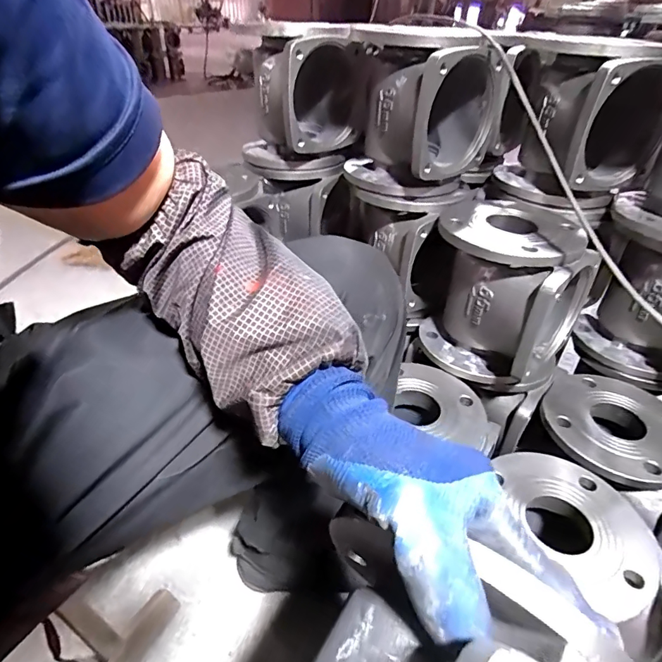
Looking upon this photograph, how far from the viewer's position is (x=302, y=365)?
0.240m

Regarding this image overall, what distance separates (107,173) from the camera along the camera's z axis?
0.229m

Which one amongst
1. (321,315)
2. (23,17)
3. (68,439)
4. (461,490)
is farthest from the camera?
(68,439)

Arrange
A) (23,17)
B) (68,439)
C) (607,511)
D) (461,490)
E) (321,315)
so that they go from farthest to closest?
(607,511) → (68,439) → (321,315) → (461,490) → (23,17)

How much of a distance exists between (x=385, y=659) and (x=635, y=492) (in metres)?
0.472

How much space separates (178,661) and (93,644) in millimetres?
99

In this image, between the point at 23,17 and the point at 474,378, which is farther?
the point at 474,378

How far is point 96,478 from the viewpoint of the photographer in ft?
1.046

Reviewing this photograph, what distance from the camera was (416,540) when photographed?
0.192 metres

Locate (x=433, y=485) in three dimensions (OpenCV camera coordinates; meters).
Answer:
(0.046, 0.069, 0.203)

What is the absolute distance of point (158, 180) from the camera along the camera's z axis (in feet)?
0.876

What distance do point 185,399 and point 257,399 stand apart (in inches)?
4.31

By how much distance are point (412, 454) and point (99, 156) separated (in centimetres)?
20.7

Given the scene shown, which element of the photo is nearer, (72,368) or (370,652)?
(370,652)

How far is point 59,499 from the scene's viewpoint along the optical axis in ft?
1.022

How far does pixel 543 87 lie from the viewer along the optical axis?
24.64 inches

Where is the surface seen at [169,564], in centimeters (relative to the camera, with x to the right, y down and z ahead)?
(-21.5, 31.0, 60.6)

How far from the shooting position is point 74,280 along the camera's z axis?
4.167 feet

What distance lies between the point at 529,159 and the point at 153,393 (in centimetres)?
61.8

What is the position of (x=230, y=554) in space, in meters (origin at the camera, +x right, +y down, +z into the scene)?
(-0.139, 0.307, 0.625)

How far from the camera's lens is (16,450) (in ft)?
1.014

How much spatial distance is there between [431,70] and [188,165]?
0.376 metres

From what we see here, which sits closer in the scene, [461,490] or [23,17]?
[23,17]
